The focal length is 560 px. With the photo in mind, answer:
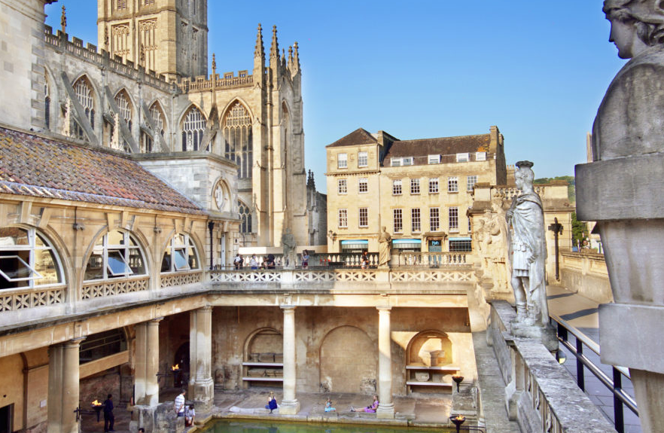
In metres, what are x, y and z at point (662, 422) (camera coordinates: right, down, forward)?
(1.70, 1.06, 2.86)

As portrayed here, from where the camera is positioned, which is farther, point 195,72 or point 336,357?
point 195,72

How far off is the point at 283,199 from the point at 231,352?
70.7ft

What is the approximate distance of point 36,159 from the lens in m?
16.0

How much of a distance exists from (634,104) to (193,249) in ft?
71.1

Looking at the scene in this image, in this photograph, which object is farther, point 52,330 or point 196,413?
point 196,413

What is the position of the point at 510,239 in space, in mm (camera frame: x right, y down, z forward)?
(2511, 317, 7803)

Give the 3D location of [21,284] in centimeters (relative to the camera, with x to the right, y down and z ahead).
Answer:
(-810, 177, 1460)

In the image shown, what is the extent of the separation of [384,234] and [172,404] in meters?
10.3

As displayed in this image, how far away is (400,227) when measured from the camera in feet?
151

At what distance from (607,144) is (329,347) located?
24335mm

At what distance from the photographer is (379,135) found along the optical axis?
48.3 meters

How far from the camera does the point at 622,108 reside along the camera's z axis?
117 inches

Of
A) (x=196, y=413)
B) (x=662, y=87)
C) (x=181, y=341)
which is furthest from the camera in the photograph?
(x=181, y=341)

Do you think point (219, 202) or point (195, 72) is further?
point (195, 72)

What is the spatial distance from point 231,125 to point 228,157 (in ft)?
9.12

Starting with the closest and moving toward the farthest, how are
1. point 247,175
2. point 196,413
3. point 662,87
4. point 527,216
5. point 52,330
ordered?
point 662,87, point 527,216, point 52,330, point 196,413, point 247,175

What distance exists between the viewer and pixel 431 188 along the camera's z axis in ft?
149

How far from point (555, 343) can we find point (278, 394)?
67.1ft

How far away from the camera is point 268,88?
46875 mm

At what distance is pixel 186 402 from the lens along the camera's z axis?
23304mm

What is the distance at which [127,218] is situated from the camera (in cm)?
1819

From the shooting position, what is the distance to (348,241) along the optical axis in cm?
4755
